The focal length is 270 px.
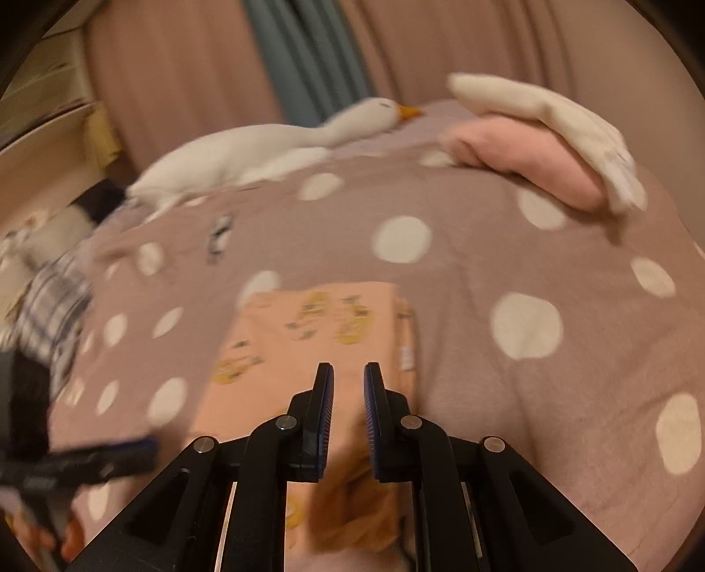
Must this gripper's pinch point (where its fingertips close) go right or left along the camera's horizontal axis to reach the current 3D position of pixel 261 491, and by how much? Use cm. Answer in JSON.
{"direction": "left", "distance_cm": 2.2}

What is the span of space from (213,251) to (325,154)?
33.2 cm

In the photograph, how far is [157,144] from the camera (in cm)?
102.4

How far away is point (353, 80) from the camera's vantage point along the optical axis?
809mm

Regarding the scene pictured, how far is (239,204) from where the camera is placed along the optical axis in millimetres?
462

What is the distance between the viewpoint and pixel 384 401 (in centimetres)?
8.9

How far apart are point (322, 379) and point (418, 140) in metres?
0.63

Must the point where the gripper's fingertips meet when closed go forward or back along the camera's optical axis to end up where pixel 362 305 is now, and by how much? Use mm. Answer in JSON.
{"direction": "forward", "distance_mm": 108}

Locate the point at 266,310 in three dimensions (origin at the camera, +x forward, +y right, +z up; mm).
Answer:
(266, -85, -7)

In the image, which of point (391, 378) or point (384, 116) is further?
point (384, 116)

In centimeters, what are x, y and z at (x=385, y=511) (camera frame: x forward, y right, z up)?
(12.1, 2.0, -11.9)

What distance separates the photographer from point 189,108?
0.90 metres

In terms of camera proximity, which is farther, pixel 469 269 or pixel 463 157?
pixel 463 157

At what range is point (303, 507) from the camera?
0.13 metres

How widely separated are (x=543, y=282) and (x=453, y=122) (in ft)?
1.98

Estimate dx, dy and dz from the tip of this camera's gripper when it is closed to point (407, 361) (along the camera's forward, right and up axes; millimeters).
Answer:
(72, 42, -7)

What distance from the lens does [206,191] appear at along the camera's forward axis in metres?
0.54

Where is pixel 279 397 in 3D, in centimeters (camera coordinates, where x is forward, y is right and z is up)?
(19.2, -5.4, -7.1)

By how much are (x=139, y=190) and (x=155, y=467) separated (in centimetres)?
66.7

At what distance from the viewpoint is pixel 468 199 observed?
306mm

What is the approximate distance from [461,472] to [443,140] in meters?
0.38

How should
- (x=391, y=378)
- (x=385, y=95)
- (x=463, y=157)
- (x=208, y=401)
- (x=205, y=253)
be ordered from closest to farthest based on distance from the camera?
1. (x=391, y=378)
2. (x=208, y=401)
3. (x=463, y=157)
4. (x=205, y=253)
5. (x=385, y=95)

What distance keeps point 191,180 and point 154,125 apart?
103.8cm

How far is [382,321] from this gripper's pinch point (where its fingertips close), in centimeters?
9.4

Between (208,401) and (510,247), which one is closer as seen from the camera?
(208,401)

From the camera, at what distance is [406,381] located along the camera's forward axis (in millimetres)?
191

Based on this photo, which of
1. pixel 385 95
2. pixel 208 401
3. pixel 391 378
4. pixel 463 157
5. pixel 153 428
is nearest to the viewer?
pixel 391 378
